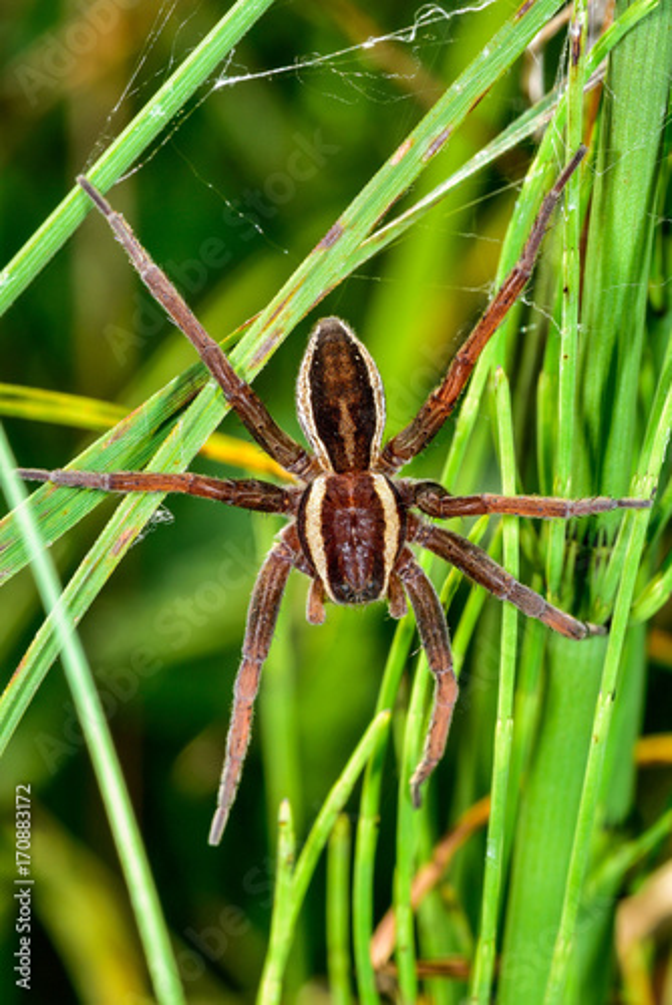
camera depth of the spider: 8cm
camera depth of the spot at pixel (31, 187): 10cm
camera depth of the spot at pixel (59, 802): 9cm
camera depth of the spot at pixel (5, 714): 6cm
